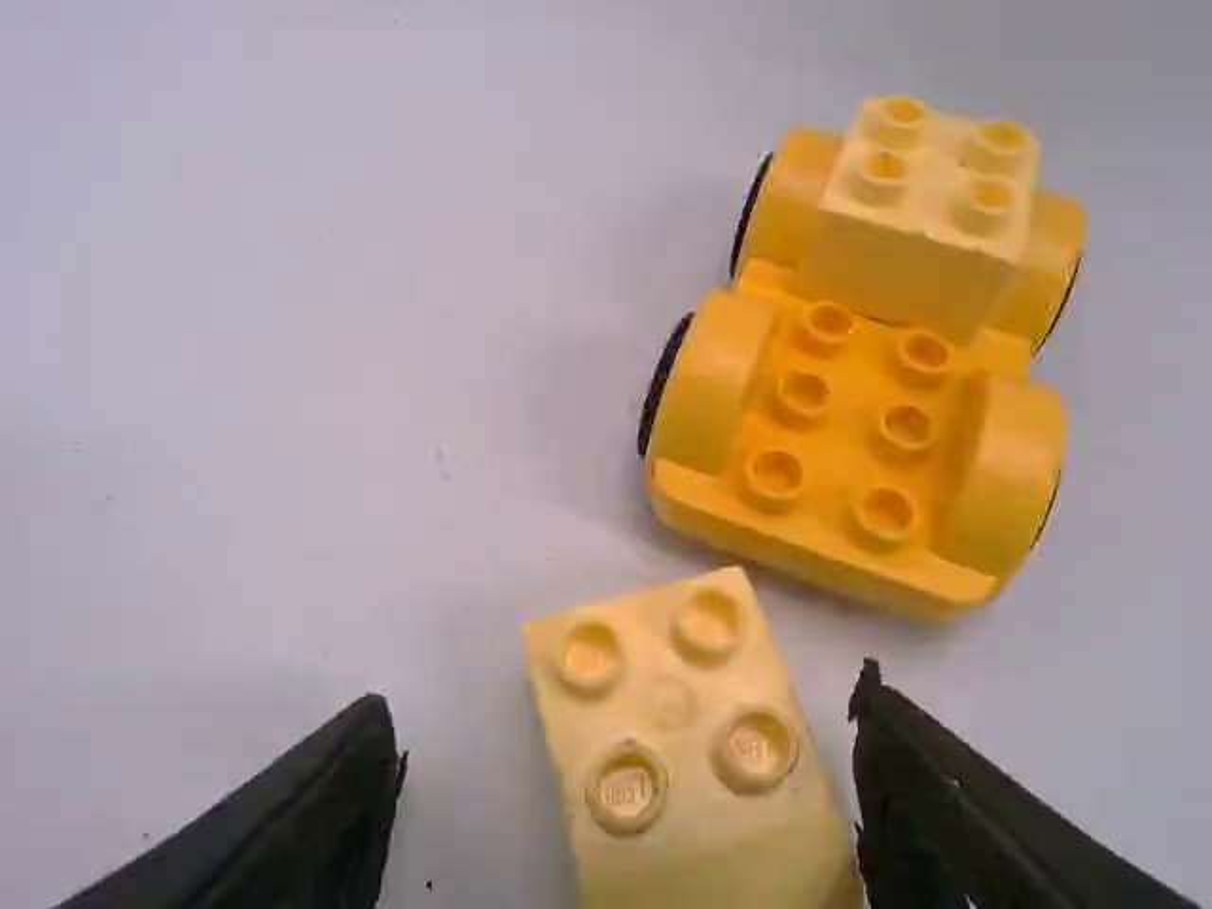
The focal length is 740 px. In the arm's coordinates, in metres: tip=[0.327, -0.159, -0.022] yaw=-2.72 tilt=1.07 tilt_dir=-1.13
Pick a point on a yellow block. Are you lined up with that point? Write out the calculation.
Yellow block: pixel (697, 758)
Spot straight below the gripper: (626, 730)
Error right in the picture ≈ 0.008 m
Error up in the picture ≈ -0.004 m
Picture right, in the arm's axes = (cos(yaw), sin(yaw)) = (cos(-2.72), sin(-2.72)) = (-0.912, -0.409)
Picture up, in the arm's axes = (-sin(yaw), cos(yaw)) = (0.409, -0.912)
Move = error right × picture right + error up × picture up = 0.008 × (-0.912, -0.409) + (-0.004) × (0.409, -0.912) = (-0.009, 0.000) m
Target = tip + move = (0.327, -0.159) + (-0.009, 0.000) = (0.318, -0.159) m
Length of the move = √((-0.009)² + 0.000²) = 0.009 m
Lined up (within 0.02 m)? 0.009 < 0.02, so yes
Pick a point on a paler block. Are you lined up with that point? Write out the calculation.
Paler block: pixel (923, 211)
Spot straight below the gripper: (626, 730)
Error right in the picture ≈ 0.048 m
Error up in the picture ≈ 0.073 m
Picture right, in the arm's axes = (cos(yaw), sin(yaw)) = (cos(-2.72), sin(-2.72)) = (-0.912, -0.409)
Picture up, in the arm's axes = (-sin(yaw), cos(yaw)) = (0.409, -0.912)
Move = error right × picture right + error up × picture up = 0.048 × (-0.912, -0.409) + 0.073 × (0.409, -0.912) = (-0.014, -0.086) m
Target = tip + move = (0.327, -0.159) + (-0.014, -0.086) = (0.313, -0.245) m
Length of the move = √((-0.014)² + (-0.086)²) = 0.087 m
Lined up (within 0.02 m)? 0.087 ≥ 0.02, so no
